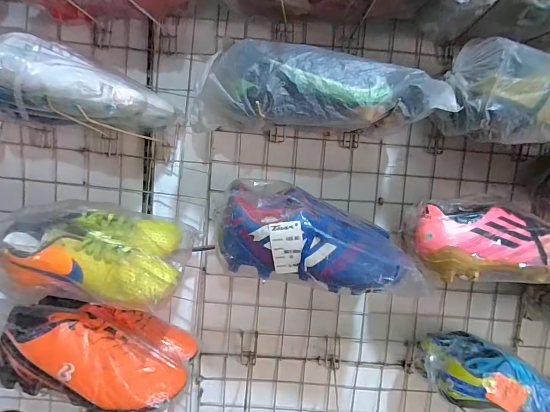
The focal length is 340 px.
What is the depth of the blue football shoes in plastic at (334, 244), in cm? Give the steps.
Edges: (215, 230), (420, 269)
Physical size ≈ 29.3 cm
Size in the image = √((420 − 215)² + (269 − 230)²) = 209 px
Depth = focal length × physical size / size in the image = 340 × 29.3 / 209 = 47.7 cm
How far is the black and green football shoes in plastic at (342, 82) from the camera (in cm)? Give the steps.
Edges: (195, 89), (455, 97)
Physical size ≈ 38.2 cm
Size in the image = √((455 − 195)² + (97 − 89)²) = 260 px
Depth = focal length × physical size / size in the image = 340 × 38.2 / 260 = 50.0 cm
